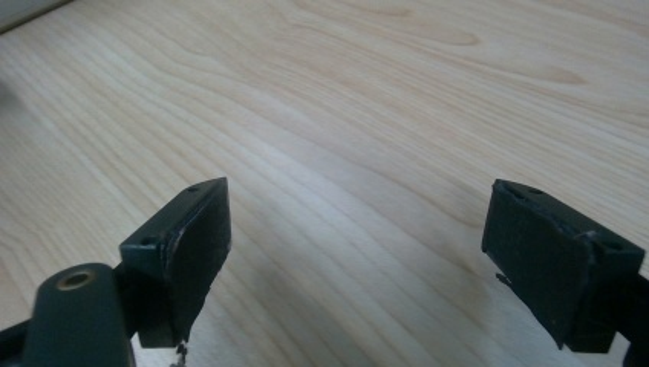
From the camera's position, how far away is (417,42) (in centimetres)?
17.2

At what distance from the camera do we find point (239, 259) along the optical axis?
11.5 cm

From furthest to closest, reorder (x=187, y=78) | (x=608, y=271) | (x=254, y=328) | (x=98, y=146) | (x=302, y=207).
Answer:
1. (x=187, y=78)
2. (x=98, y=146)
3. (x=302, y=207)
4. (x=254, y=328)
5. (x=608, y=271)

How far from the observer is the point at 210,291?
4.33 inches

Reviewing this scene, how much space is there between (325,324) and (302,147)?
0.070m

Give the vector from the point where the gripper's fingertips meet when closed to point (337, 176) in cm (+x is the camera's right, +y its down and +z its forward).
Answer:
(-0.4, -0.9, 1.8)

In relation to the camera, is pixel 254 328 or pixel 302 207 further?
pixel 302 207

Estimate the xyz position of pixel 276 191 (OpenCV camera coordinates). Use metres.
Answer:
(-0.018, 0.003, 0.129)

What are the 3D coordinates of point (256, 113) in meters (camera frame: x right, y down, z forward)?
(-0.031, -0.032, 0.152)

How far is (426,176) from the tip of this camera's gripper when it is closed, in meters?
0.036

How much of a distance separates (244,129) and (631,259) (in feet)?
0.433

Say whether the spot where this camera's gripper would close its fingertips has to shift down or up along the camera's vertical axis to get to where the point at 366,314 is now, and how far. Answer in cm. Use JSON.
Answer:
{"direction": "down", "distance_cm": 3.4}

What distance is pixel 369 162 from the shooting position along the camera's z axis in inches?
5.25

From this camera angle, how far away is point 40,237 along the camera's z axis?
12.5 centimetres

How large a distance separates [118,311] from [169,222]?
21 mm

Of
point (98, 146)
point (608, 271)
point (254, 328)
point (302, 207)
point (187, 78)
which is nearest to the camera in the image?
point (608, 271)

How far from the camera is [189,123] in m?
0.152

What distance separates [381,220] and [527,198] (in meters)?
0.050

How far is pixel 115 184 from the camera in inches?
5.34

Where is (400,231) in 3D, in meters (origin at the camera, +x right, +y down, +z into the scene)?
(0.027, 0.017, 0.117)

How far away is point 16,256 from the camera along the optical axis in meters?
0.121

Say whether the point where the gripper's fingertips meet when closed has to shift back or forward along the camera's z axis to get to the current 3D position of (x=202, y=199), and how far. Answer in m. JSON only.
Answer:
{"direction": "back", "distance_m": 0.031}

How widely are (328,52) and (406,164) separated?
7.9 centimetres

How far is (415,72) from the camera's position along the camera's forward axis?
16.0 centimetres

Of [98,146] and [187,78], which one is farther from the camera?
[187,78]

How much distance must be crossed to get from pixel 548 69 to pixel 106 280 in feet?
0.614

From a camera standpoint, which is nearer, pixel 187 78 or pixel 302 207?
pixel 302 207
